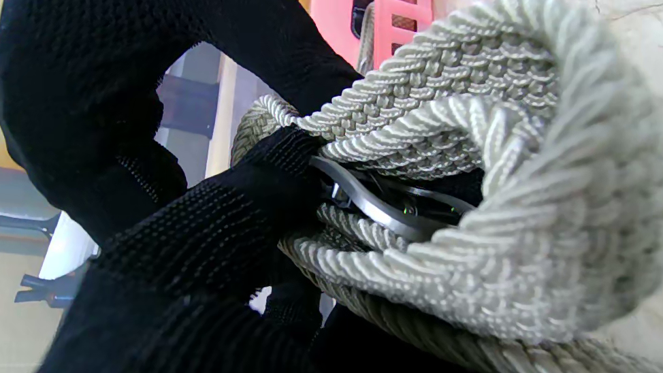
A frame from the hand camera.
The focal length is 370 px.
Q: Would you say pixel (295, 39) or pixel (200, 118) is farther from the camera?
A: pixel (200, 118)
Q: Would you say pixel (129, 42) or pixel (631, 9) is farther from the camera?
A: pixel (631, 9)
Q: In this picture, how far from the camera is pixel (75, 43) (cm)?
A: about 9.7 centimeters
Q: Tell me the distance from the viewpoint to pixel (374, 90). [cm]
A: about 9.2 centimeters
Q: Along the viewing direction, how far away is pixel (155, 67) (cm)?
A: about 10.9 centimeters
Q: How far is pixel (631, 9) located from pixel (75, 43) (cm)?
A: about 20.2 centimeters
